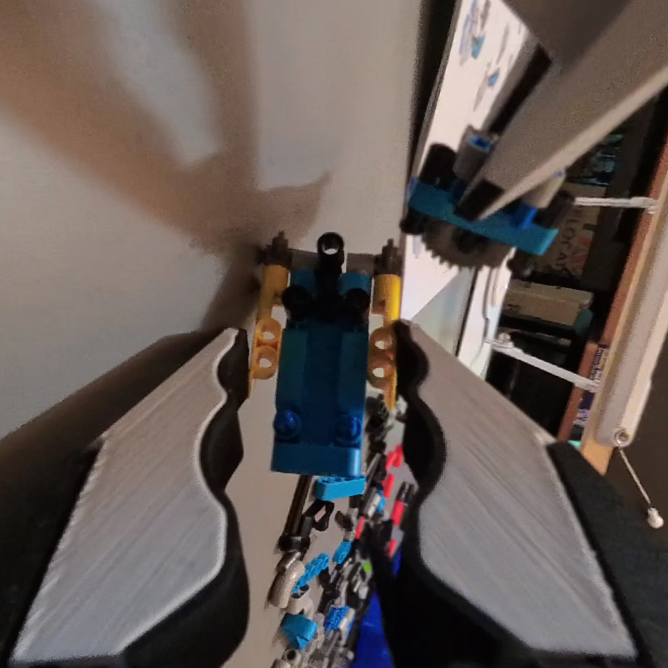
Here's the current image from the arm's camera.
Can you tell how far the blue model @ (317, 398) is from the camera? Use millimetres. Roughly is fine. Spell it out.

One hundred forty-three millimetres

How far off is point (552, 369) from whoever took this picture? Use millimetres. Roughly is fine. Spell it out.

Four hundred eighty-nine millimetres

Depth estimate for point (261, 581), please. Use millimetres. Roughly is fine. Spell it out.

Two hundred nine millimetres

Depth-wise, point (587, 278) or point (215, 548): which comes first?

Point (215, 548)

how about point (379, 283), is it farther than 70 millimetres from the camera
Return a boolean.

True

